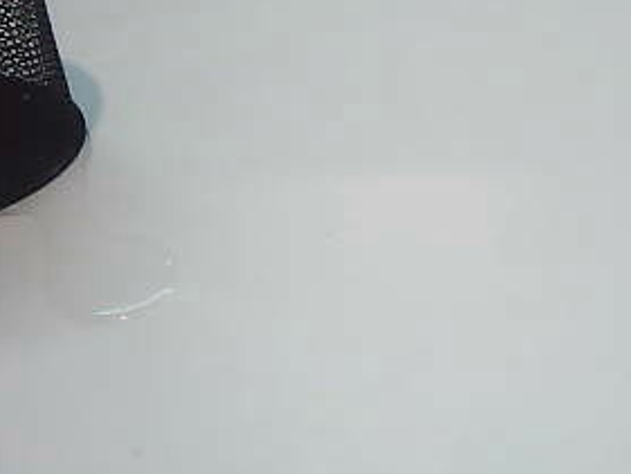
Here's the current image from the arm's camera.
Query: Is point (x=607, y=441) less than 140 millimeters from the camera? (Y/N)
Result: N
Query: Is point (x=367, y=466) less than 420 millimeters from the camera? (Y/N)
Result: Y
Query: Is point (x=124, y=201) less than 210 millimeters from the camera? (Y/N)
Result: N
Query: Is point (x=540, y=194) less than 200 millimeters from the camera? (Y/N)
Result: N
Query: Is point (x=236, y=124) less than 500 millimeters from the camera? (Y/N)
Result: Y
Query: Is point (x=129, y=317) less than 390 millimeters from the camera? (Y/N)
Result: Y
